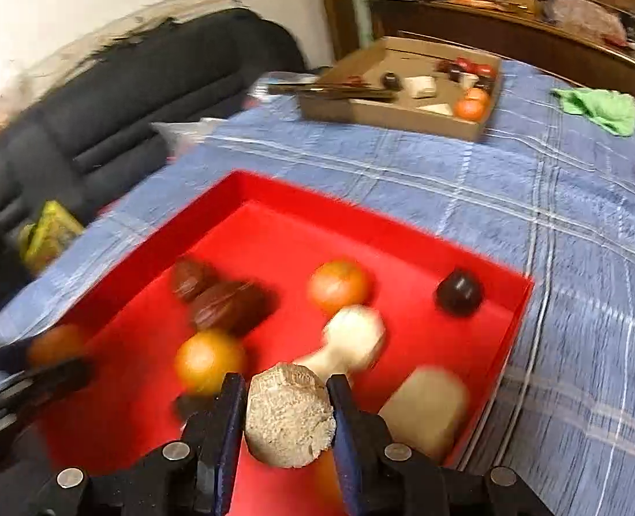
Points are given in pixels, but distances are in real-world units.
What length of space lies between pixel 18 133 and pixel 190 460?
1165mm

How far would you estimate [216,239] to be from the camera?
0.269 metres

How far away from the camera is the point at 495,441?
14.0 cm

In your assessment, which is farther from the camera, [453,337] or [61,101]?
[61,101]

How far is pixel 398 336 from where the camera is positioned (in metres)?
0.189

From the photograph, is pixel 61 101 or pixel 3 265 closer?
pixel 3 265

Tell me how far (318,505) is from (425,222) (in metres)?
0.198

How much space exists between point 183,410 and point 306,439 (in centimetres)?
9.1

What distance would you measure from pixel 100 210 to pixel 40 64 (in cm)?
61.3

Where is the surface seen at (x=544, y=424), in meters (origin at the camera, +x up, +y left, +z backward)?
(-0.080, -0.119, -0.139)

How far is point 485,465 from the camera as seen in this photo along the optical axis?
0.435 ft

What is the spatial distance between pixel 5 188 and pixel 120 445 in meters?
1.033

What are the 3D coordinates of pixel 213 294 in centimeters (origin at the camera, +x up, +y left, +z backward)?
(-2.0, 5.9, -19.4)

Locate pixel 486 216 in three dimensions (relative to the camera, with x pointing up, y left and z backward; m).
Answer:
(0.034, -0.130, -0.249)

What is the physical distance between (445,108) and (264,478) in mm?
352

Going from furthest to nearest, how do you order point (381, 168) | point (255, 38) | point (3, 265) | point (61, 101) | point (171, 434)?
point (255, 38) > point (61, 101) > point (3, 265) > point (381, 168) > point (171, 434)

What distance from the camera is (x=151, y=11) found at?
946mm

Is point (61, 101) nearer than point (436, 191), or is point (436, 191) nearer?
point (436, 191)

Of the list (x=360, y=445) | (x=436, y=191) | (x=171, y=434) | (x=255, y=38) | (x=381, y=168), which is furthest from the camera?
(x=255, y=38)

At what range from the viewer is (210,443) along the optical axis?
74mm

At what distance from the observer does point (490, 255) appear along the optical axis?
221 millimetres

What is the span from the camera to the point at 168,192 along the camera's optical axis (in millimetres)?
323

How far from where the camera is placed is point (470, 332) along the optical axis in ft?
0.604
